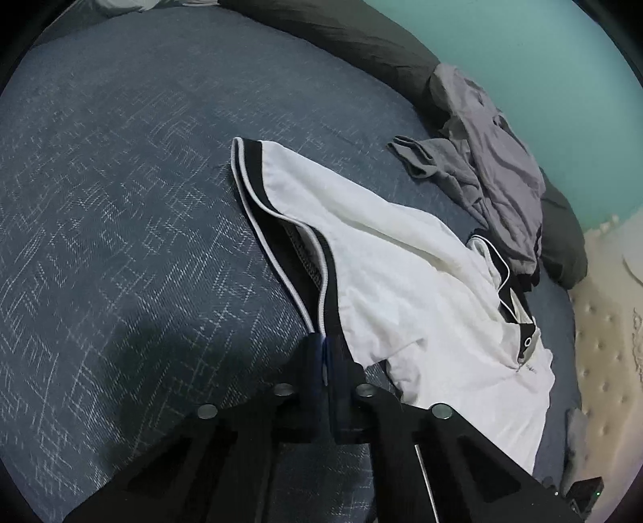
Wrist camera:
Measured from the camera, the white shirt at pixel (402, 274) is seven inches away.
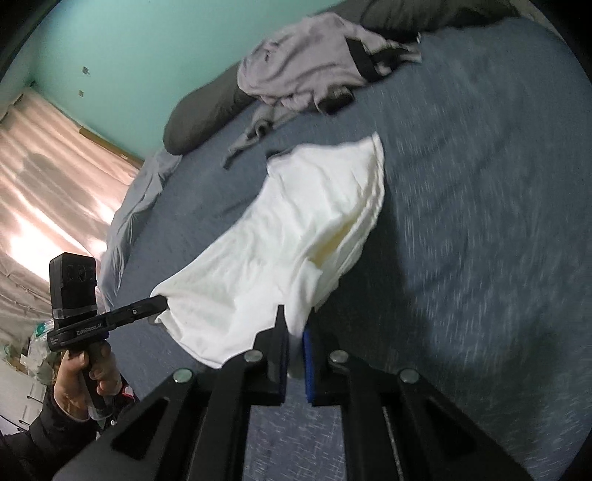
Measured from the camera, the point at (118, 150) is fifty-two inches away.
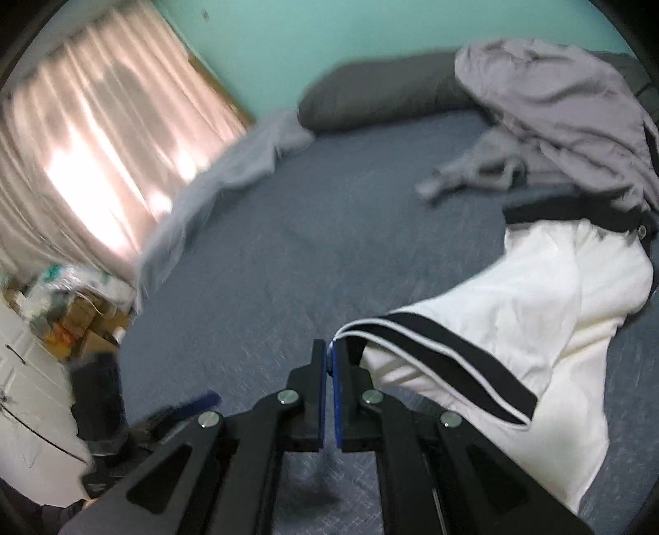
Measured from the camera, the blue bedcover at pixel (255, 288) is eighteen inches away.
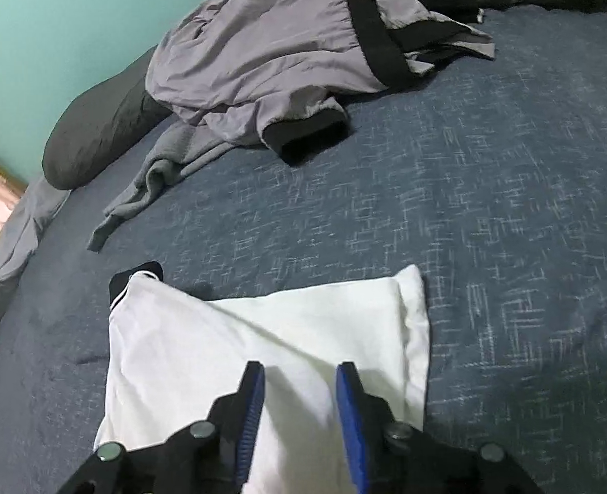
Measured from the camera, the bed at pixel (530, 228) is six inches away.
